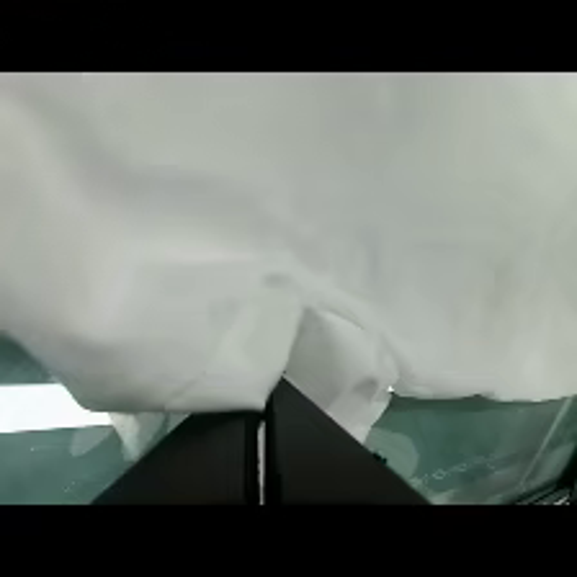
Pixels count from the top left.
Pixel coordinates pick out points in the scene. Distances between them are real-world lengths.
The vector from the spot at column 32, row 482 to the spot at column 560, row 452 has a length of 54 cm.
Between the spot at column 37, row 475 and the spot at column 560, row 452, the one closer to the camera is the spot at column 37, row 475.
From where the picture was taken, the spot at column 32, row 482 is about 18 cm away.
